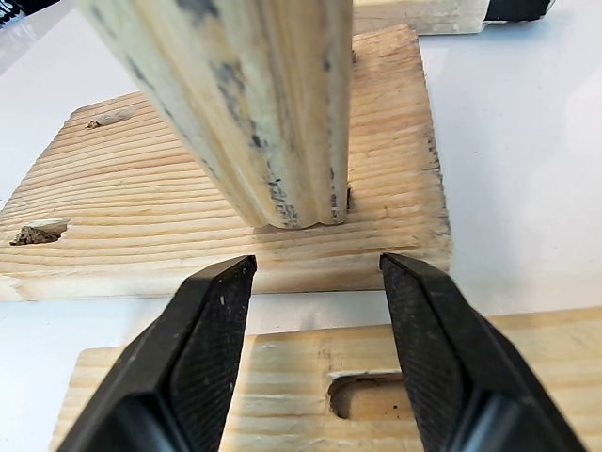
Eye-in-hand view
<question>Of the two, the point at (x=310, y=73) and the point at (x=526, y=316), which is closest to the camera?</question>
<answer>The point at (x=310, y=73) is nearer the lens.</answer>
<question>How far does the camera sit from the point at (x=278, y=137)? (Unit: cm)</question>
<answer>Its depth is about 7.5 centimeters.</answer>
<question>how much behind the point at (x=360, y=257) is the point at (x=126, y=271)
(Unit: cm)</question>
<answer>Roughly 2.3 centimeters farther from the camera.</answer>
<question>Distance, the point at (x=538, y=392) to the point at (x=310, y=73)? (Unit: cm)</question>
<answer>About 8.1 centimeters, straight-line.</answer>
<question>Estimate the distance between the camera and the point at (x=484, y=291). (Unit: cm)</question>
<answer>Its depth is about 11.0 centimeters.</answer>
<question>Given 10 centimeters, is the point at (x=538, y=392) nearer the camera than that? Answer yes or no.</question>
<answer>yes</answer>
